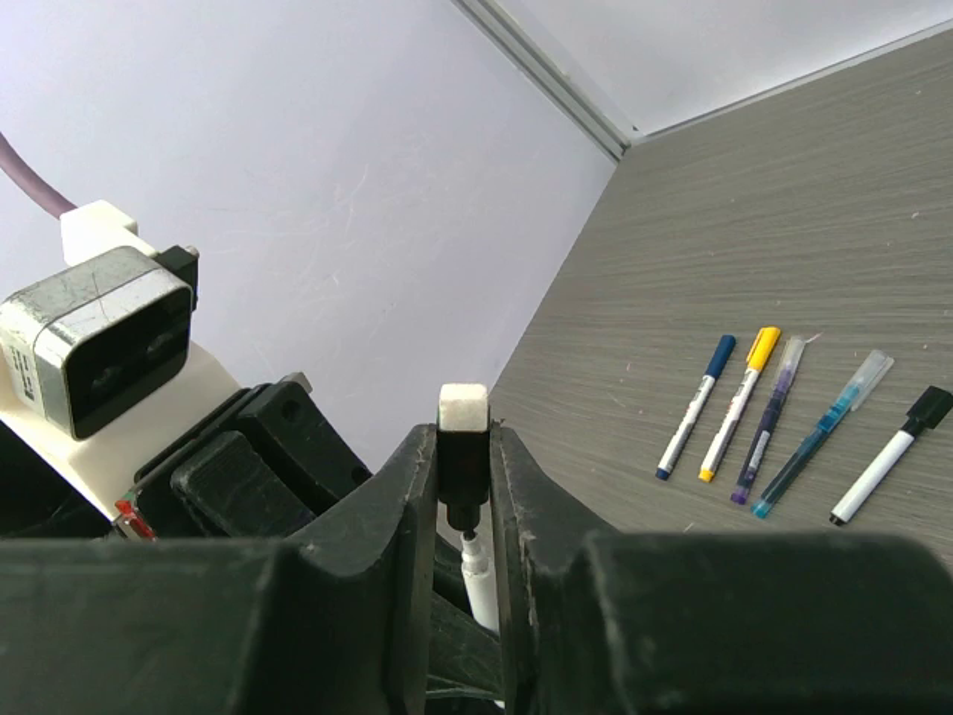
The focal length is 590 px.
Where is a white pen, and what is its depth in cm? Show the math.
Pixel: (766, 341)
Edge pixels: (701, 478), (772, 327)
Span in the image = √((772 - 701)² + (478 - 327)²) = 167 px
Actual span ≈ 14.0 cm
Depth = focal length × actual span / span in the image = 590 × 14.0 / 167 = 49.5 cm
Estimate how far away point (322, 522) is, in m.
0.086
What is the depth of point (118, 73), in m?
0.656
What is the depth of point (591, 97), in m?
0.879
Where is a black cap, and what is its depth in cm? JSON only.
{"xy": [934, 402], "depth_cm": 35.1}
